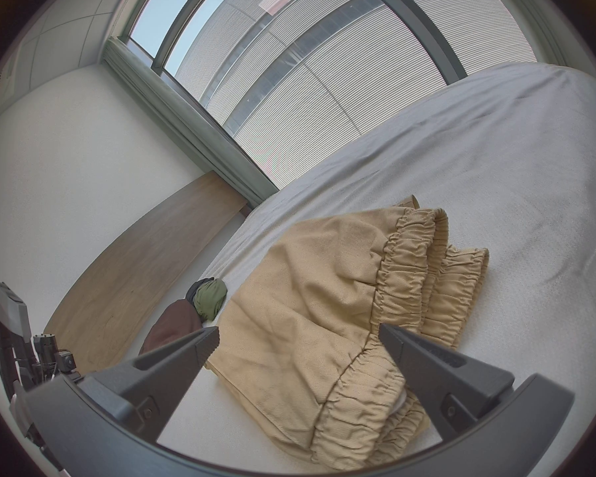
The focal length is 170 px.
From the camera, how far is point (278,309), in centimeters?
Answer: approximately 13.7 cm
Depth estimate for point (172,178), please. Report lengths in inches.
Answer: approximately 40.5 in
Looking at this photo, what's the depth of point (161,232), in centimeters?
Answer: approximately 81.1 cm
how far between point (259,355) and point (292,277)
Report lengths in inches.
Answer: approximately 2.9 in
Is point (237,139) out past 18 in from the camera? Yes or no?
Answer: yes
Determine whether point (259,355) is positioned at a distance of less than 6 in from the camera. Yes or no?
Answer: yes
